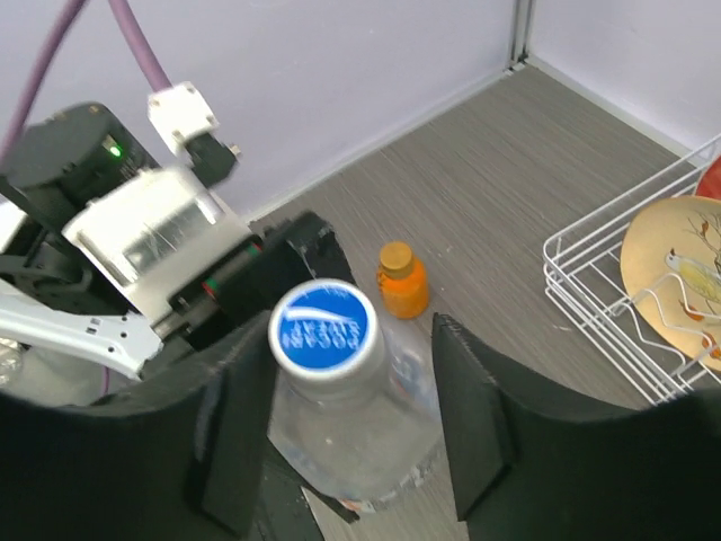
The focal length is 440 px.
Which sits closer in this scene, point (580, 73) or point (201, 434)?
point (201, 434)

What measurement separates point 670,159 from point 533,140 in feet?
0.65

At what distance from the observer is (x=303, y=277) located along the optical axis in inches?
8.35

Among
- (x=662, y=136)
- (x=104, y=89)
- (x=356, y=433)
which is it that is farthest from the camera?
(x=662, y=136)

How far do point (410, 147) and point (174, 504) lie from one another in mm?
745

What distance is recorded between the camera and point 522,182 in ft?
2.23

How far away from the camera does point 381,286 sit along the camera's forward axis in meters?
0.55

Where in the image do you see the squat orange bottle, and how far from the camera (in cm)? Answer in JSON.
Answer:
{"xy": [402, 282], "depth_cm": 52.5}

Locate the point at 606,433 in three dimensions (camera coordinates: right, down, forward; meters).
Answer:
(0.025, 0.017, 0.045)

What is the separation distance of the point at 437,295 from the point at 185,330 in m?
0.46

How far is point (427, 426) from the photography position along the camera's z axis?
15.2 cm

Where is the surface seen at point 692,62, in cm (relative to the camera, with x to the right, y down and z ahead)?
(45.5, -28.6, 60.2)

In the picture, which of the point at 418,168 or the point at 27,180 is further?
the point at 418,168

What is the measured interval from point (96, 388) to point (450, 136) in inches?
26.70

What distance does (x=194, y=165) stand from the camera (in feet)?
0.52

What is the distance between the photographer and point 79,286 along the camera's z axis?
0.854 feet

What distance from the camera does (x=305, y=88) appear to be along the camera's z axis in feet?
2.29

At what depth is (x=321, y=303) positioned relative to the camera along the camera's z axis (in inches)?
4.55
